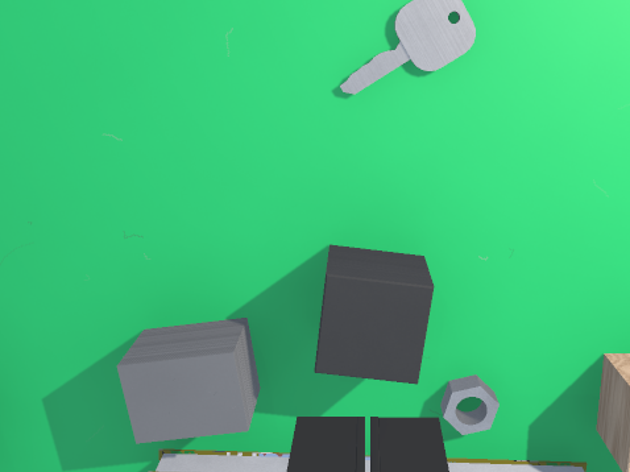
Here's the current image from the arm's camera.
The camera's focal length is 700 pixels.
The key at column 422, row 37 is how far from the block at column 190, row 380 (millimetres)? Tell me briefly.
It's about 142 mm.

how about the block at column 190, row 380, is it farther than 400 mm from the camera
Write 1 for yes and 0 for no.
0

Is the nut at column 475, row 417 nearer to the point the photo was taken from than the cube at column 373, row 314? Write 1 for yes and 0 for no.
0

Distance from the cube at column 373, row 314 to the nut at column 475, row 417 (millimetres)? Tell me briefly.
I'd say 76 mm.

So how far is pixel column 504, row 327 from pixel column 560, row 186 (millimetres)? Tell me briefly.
Best guess: 58 mm.

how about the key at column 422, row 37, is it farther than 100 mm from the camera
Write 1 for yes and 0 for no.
1

